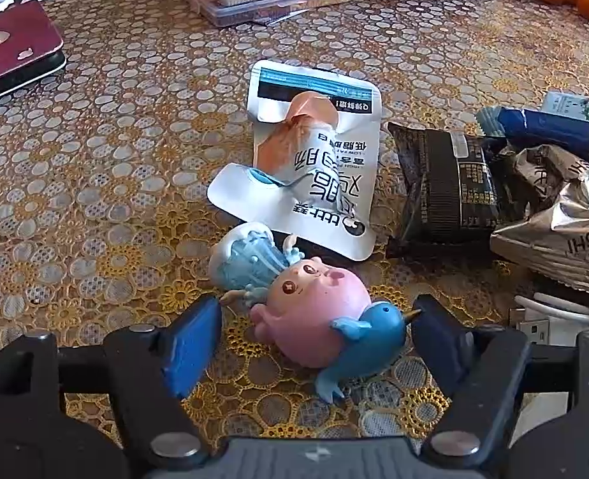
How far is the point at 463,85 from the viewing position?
28.8 centimetres

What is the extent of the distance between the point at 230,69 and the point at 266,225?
0.16 metres

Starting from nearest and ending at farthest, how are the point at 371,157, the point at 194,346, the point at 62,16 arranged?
the point at 194,346 < the point at 371,157 < the point at 62,16

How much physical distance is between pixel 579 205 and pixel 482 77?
0.17m

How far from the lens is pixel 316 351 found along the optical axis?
144 mm

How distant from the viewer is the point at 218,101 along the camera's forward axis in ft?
0.89

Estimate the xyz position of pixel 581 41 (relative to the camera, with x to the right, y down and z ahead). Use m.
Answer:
(0.263, -0.175, 0.352)

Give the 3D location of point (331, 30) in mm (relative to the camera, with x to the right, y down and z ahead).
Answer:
(28, -161, 343)

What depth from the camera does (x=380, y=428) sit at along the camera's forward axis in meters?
0.14

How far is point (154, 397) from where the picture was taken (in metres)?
0.07

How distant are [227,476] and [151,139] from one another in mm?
221

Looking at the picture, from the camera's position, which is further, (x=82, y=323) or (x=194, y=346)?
(x=82, y=323)

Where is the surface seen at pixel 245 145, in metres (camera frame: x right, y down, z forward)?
(-0.026, -0.049, 0.244)

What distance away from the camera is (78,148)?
0.803 ft

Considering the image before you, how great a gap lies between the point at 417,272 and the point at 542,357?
3.96 inches

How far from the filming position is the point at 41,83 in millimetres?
298

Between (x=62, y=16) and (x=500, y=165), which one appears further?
(x=62, y=16)

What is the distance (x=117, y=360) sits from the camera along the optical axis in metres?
0.09

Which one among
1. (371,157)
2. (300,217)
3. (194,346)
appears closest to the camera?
(194,346)

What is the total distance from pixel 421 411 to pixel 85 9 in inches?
17.57

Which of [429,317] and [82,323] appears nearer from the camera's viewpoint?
[429,317]

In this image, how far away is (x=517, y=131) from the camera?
189 millimetres

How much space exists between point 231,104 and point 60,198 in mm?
113
